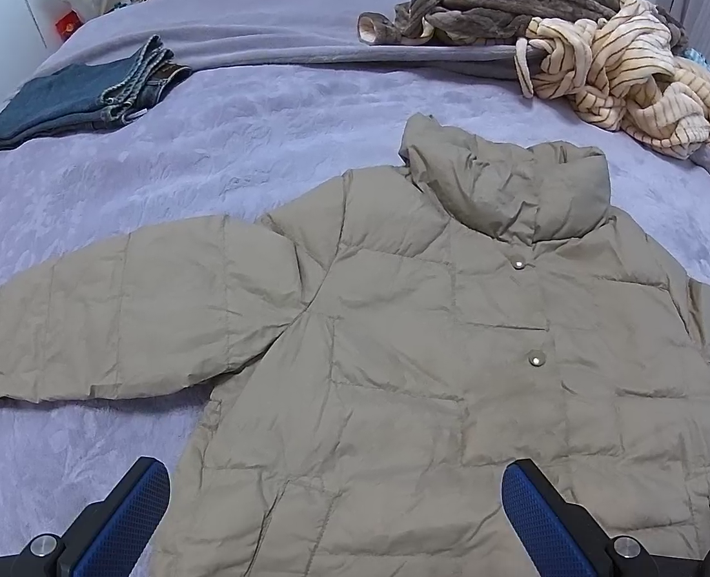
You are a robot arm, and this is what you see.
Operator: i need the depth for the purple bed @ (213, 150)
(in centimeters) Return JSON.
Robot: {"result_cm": 45.8}
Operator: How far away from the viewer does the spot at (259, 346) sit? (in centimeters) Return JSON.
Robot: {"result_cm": 30.3}
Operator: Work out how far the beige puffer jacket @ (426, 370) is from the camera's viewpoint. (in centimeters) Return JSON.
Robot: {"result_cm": 30.2}
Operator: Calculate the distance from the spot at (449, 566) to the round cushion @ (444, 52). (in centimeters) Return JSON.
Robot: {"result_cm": null}
